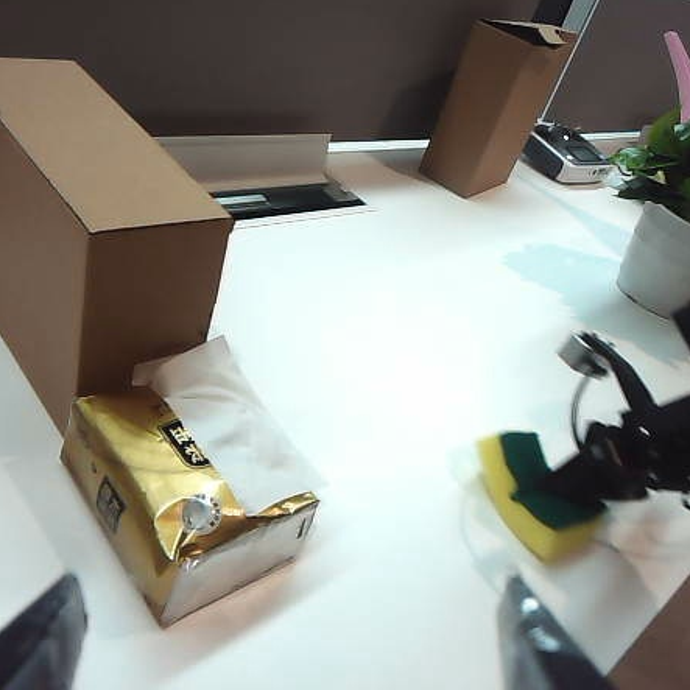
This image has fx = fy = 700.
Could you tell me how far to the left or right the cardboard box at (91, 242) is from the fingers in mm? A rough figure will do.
left by 137 millimetres
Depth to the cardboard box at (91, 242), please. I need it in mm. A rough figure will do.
approximately 380 millimetres
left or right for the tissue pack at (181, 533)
left
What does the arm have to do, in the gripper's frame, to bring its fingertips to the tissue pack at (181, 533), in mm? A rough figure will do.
left by 88 millimetres, down by 207 millimetres, forward by 212 millimetres
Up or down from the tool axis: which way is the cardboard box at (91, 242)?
down
